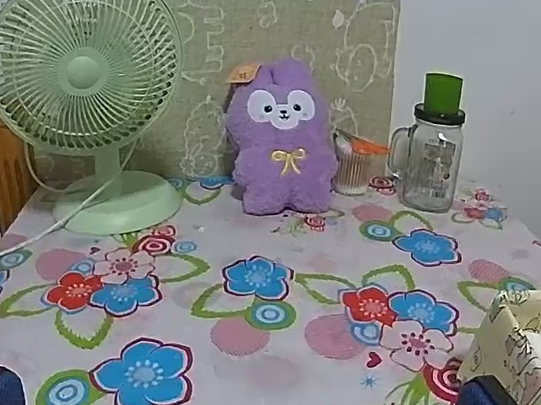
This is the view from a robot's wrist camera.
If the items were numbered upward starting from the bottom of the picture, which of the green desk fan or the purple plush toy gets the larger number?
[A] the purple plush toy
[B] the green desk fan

B

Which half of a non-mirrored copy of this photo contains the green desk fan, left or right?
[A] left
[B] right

A

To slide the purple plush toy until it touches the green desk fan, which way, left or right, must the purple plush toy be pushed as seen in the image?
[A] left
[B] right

A

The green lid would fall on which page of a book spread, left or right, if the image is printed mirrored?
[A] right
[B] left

B

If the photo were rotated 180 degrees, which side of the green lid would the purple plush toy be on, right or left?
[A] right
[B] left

A

